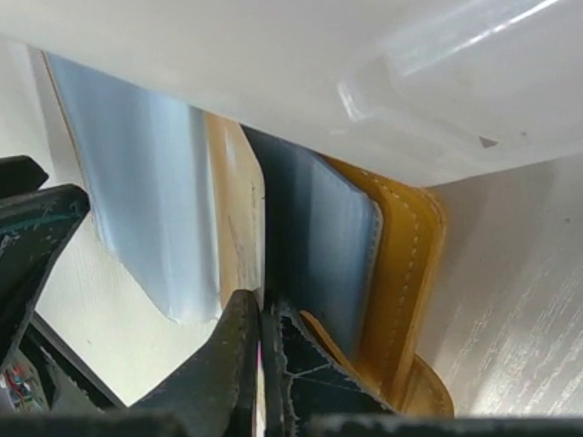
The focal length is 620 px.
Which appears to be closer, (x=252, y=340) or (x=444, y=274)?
(x=252, y=340)

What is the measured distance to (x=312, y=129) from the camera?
2.76 inches

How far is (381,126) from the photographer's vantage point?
0.226ft

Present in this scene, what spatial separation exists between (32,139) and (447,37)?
0.790 feet

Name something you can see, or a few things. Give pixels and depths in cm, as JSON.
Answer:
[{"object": "thin tan card", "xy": [244, 221], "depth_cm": 15.4}, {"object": "pockets", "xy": [323, 242], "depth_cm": 14.3}]

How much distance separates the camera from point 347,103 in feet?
0.220

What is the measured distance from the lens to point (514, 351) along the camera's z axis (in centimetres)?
13.2

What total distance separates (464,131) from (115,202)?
162 mm

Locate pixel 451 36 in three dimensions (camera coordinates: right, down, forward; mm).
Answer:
(16, -18, 61)

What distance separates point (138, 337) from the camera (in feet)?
0.948

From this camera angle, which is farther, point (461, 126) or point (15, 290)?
point (15, 290)

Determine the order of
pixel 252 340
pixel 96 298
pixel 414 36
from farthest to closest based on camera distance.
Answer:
pixel 96 298 > pixel 252 340 > pixel 414 36

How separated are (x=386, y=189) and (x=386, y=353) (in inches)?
1.59

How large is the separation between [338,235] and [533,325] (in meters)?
0.044

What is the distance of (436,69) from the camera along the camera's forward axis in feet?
0.211

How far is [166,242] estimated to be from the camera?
0.193m

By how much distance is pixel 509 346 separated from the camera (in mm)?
132

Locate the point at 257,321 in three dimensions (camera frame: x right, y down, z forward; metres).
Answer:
(-0.007, 0.020, 0.122)
